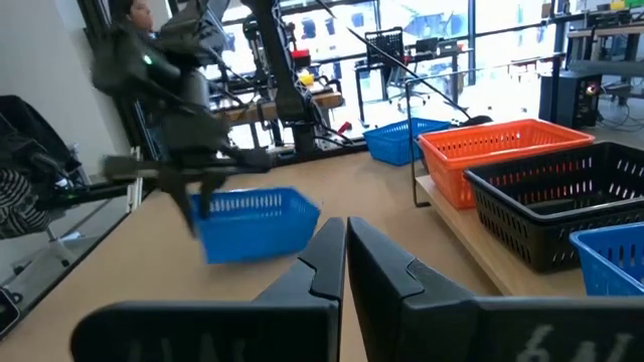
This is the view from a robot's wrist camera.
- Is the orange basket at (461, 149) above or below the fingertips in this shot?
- The orange basket at (461, 149) appears above the fingertips in the shot.
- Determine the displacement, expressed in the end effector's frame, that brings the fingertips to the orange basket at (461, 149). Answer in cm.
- It's 19.8 centimeters right, 7.1 centimeters down and 38.1 centimeters forward.
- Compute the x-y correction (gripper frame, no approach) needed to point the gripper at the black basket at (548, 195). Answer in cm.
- In the gripper's own frame, pointing the fingers straight at the black basket at (548, 195) calls for a shift of 24.3 centimeters right and 8.6 centimeters down.
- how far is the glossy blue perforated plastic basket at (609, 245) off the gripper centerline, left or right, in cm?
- Just about 19.0 centimeters right.
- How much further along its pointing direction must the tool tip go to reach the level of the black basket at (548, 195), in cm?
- About 23.9 centimeters.
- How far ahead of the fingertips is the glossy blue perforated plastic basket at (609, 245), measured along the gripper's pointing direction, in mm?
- Something like 101 millimeters.
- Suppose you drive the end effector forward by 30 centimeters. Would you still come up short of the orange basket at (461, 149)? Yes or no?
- Yes
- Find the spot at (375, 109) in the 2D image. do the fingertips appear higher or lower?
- The fingertips are lower in the 2D image.
